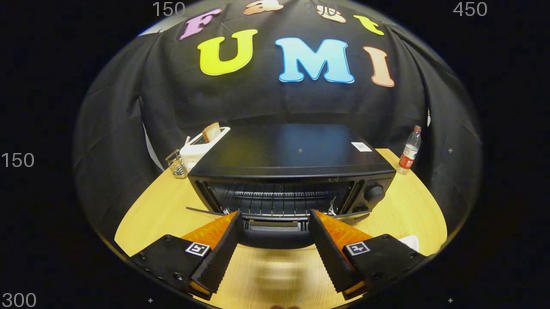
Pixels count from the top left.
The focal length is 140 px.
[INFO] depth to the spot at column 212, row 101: 21.1 inches
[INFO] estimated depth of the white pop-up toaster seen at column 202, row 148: 12.3 inches
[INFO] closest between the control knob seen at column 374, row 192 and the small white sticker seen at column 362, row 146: the control knob
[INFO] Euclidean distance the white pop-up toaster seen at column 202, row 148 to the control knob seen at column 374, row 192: 14.9 inches
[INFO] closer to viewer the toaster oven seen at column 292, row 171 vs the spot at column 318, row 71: the toaster oven seen at column 292, row 171
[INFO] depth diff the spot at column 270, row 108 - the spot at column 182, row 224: 12.1 inches
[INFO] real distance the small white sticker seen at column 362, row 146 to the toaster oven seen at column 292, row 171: 6.0 inches
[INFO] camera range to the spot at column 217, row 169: 7.2 inches
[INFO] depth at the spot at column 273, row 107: 22.2 inches
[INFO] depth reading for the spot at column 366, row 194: 7.0 inches
